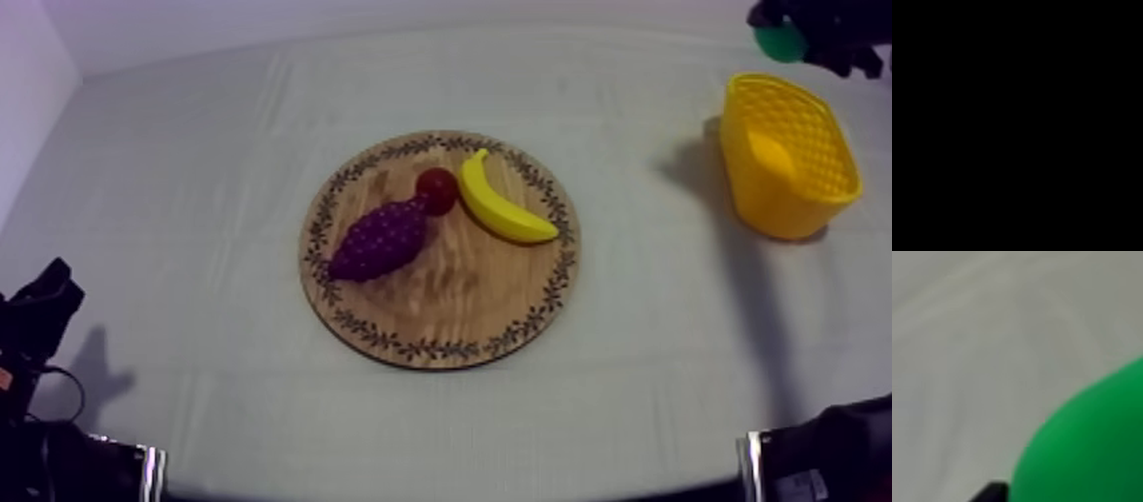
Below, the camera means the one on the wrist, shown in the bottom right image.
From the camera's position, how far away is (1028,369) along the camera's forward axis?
1.505ft

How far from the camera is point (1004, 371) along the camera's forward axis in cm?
46.9

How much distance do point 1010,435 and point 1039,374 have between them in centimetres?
5.1

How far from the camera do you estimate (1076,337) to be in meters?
0.45

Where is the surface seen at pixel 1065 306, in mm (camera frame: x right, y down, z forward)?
(37, -54, 461)

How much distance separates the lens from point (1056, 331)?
458 mm

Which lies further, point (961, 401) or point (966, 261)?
point (966, 261)

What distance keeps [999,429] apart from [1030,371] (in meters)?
0.05

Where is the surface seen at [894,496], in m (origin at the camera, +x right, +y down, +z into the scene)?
(-0.106, 0.098, 0.485)

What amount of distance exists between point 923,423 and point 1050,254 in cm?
17.4

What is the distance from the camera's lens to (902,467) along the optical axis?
49.0cm

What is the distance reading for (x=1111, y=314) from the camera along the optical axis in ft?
1.44

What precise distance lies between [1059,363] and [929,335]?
0.14 meters

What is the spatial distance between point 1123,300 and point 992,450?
15.0cm

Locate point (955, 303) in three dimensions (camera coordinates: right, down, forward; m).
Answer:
(-0.056, -0.063, 0.521)

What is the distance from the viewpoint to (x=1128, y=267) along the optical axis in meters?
0.45

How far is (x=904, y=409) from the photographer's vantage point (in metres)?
0.51

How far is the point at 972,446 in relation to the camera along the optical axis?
461mm

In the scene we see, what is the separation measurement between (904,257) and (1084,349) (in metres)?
0.20
